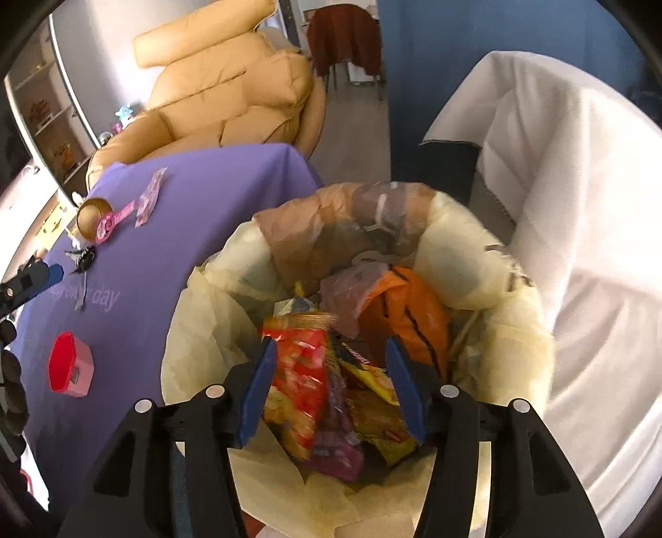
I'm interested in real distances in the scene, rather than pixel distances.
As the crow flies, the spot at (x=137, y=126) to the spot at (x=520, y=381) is 40 in.
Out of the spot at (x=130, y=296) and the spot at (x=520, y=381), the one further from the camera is the spot at (x=130, y=296).
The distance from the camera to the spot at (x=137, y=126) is 22 in.
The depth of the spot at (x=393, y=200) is 7 in.
